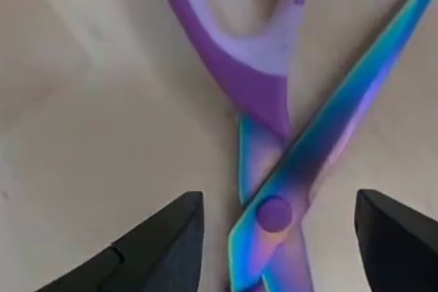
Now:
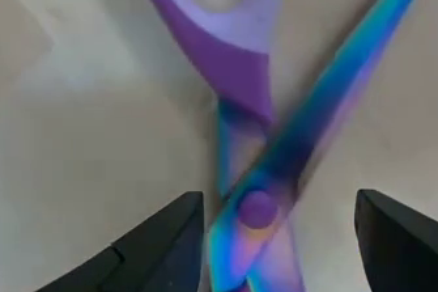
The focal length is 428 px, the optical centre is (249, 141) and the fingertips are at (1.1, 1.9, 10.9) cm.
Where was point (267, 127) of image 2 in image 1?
[283, 141]
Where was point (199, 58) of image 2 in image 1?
[224, 79]
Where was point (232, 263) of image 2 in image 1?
[249, 263]
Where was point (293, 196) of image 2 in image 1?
[306, 204]
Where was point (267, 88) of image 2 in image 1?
[285, 106]
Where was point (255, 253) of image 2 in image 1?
[271, 253]
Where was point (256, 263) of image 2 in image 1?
[271, 263]
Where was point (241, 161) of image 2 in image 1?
[260, 172]
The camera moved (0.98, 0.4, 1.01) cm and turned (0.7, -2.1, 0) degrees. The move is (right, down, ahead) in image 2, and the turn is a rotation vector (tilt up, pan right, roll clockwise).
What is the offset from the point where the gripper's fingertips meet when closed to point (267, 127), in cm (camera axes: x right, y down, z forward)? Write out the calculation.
Same point in image 1: (283, 141)
Lens distortion: small
Corrected for the turn = (283, 141) rotated by (-0.7, 2.1, 0) degrees = (299, 146)
Parallax in x = 299 − 267 = 32 px
Pixels from centre = 299 − 249 = 50 px
Depth = (focal length × move right − pixels from centre × move ahead) / parallax = (428 × 0.98 − 50 × 1.01) / 32 = (419.44 − 50.5) / 32 = 368.94 / 32 = 11.5 cm
Right of the camera = (x − centre x) × depth / focal length = (267 − 249) × 11.5 / 428 = 0.5 cm
Down from the camera = (y − centre y) × depth / focal length = (127 − 141) × 11.5 / 428 = -0.4 cm
Offset = (right, down, depth) − fingertips = (0.5, -0.4, 11.5) − (1.1, 1.9, 10.9) = (-0.6, -2.3, 0.6) cm
Would closing now pinch that exact spot? no
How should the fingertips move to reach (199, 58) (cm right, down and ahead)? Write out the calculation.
Same point in image 1: (224, 79)
Lens distortion: small
Corrected for the turn = (224, 79) rotated by (-0.7, 2.1, 0) degrees = (240, 84)
Parallax in x = 240 − 199 = 41 px
Pixels from centre = 240 − 249 = -9 px
Depth = (focal length × move right − pixels from centre × move ahead) / parallax = (428 × 0.98 − (-9) × 1.01) / 41 = (419.44 − (-9.09)) / 41 = 428.53 / 41 = 10.5 cm
Right of the camera = (x − centre x) × depth / focal length = (199 − 249) × 10.5 / 428 = -1.2 cm
Down from the camera = (y − centre y) × depth / focal length = (58 − 141) × 10.5 / 428 = -2.0 cm
Offset = (right, down, depth) − fingertips = (-1.2, -2.0, 10.5) − (1.1, 1.9, 10.9) = (-2.3, -3.9, -0.4) cm
Would closing now pinch that exact spot? no
